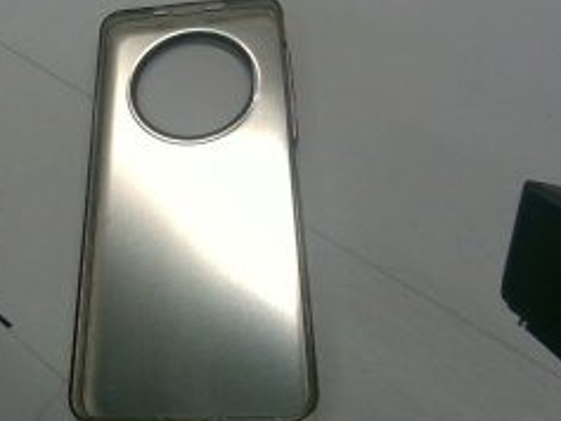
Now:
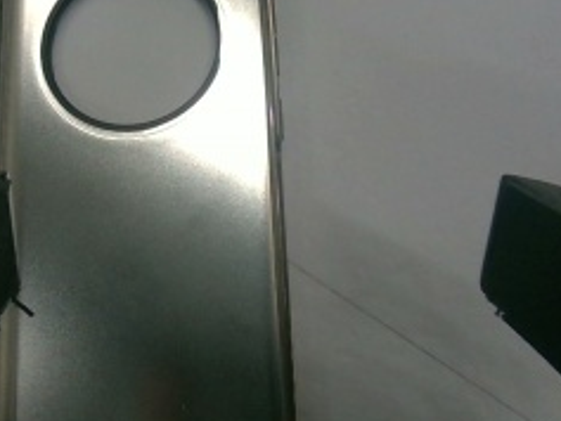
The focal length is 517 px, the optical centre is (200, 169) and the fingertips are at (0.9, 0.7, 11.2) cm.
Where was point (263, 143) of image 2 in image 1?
[285, 148]
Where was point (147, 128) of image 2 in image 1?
[202, 138]
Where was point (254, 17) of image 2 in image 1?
[277, 66]
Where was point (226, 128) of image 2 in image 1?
[257, 139]
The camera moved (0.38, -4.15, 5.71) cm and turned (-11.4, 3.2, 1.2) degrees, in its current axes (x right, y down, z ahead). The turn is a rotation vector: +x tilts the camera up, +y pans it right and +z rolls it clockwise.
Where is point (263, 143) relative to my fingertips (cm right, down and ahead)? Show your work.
Match in image 1: (285, 148)
Lens distortion: small
Corrected for the turn = (285, 148) rotated by (11.4, -3.2, -1.2) degrees = (256, 42)
Parallax in y = 42 − 143 = -101 px
Pixels from centre = 42 − 169 = -127 px
Depth = (focal length × move down − pixels from centre × move ahead) ÷ parallax = (517 × (-4.15) − (-127) × 5.71) ÷ (-101) = (-2145.55 − (-725.17)) ÷ (-101) = -1420.38 ÷ (-101) = 14.1 cm
Right of the camera = (x − centre x) × depth ÷ focal length = (263 − 200) × 14.1 ÷ 517 = 1.7 cm
Down from the camera = (y − centre y) × depth ÷ focal length = (143 − 169) × 14.1 ÷ 517 = -0.7 cm
Offset = (right, down, depth) − fingertips = (1.7, -0.7, 14.1) − (0.9, 0.7, 11.2) = (0.8, -1.4, 2.9) cm
Between the fingers? no
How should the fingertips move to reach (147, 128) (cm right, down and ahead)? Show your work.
Match in image 1: (202, 138)
Lens distortion: small
Corrected for the turn = (202, 138) rotated by (11.4, -3.2, -1.2) degrees = (171, 32)
Parallax in y = 32 − 128 = -96 px
Pixels from centre = 32 − 169 = -137 px
Depth = (focal length × move down − pixels from centre × move ahead) ÷ parallax = (517 × (-4.15) − (-137) × 5.71) ÷ (-96) = (-2145.55 − (-782.27)) ÷ (-96) = -1363.28 ÷ (-96) = 14.2 cm
Right of the camera = (x − centre x) × depth ÷ focal length = (147 − 200) × 14.2 ÷ 517 = -1.5 cm
Down from the camera = (y − centre y) × depth ÷ focal length = (128 − 169) × 14.2 ÷ 517 = -1.1 cm
Offset = (right, down, depth) − fingertips = (-1.5, -1.1, 14.2) − (0.9, 0.7, 11.2) = (-2.4, -1.8, 3.0) cm
Between the fingers? no
